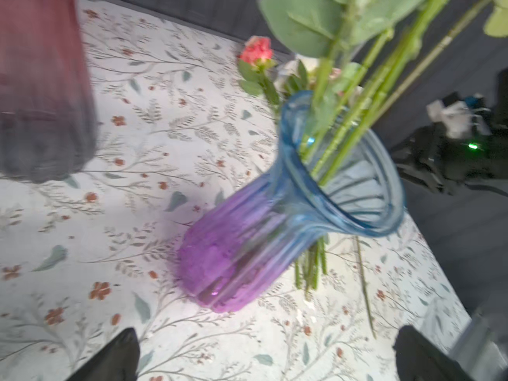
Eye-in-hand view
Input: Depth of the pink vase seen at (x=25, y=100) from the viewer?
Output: 191 millimetres
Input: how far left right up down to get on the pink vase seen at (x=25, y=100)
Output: Left: 175 millimetres, up: 58 millimetres
